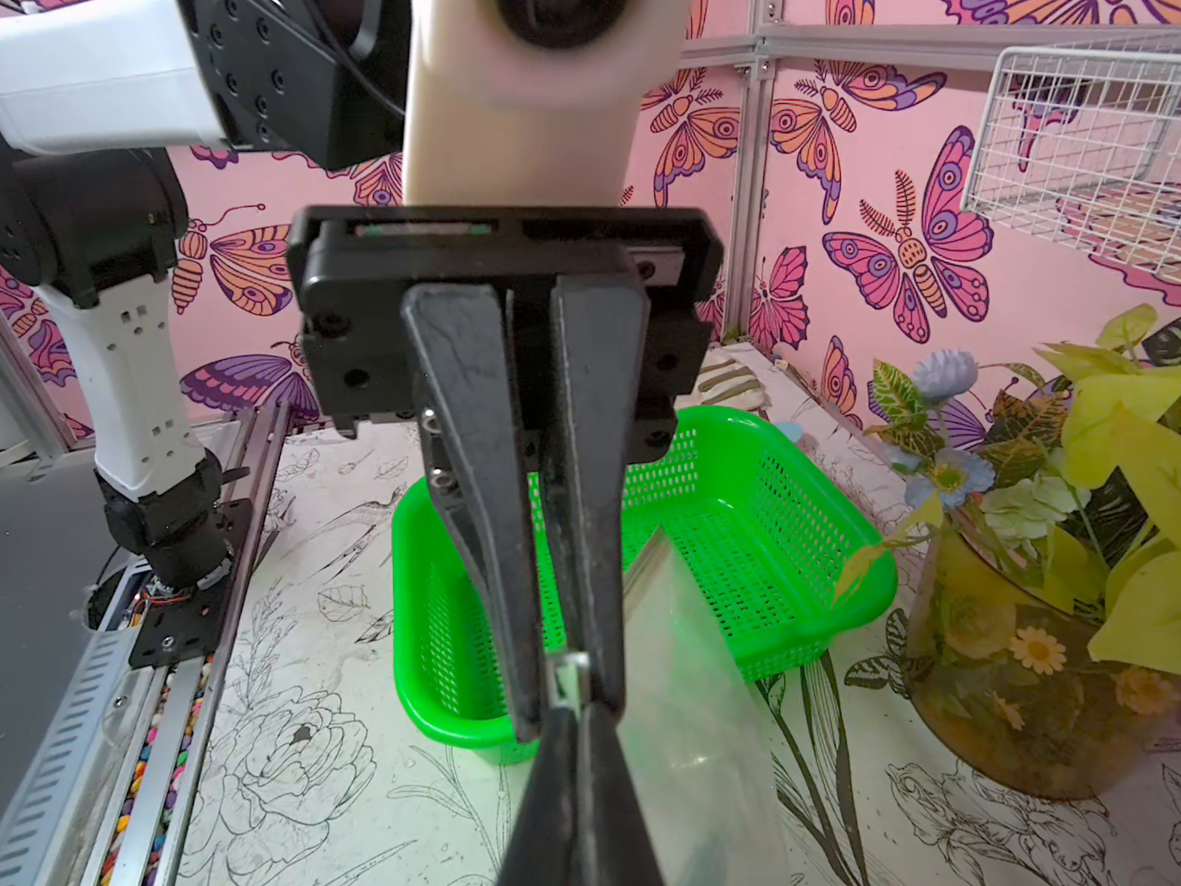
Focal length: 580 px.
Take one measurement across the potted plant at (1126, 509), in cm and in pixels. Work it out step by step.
Actual size ~ 26.6 cm
Endpoints: (1126, 313), (1126, 770)
Size in pixels = 770 - 313 = 457 px
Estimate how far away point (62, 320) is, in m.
0.402
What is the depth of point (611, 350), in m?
0.120
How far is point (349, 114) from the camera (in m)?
0.202
